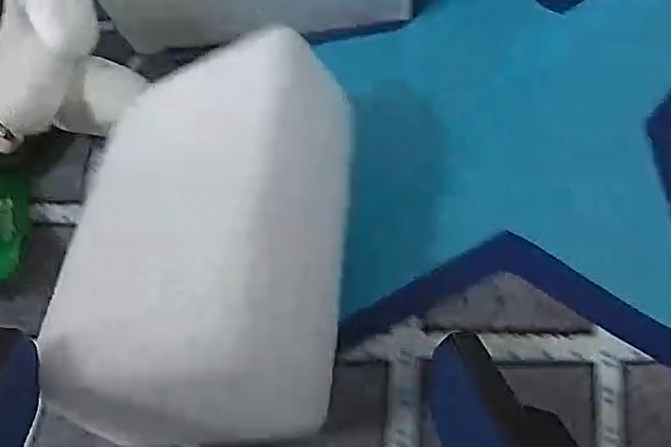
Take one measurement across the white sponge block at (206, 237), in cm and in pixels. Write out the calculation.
True size ≈ 5.2 cm
Edges: (77, 225), (343, 251)
Size in the image = √((343 - 77)² + (251 - 225)²) = 267 px
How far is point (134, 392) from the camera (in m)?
0.107
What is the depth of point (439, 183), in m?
0.153
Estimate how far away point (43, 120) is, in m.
0.170
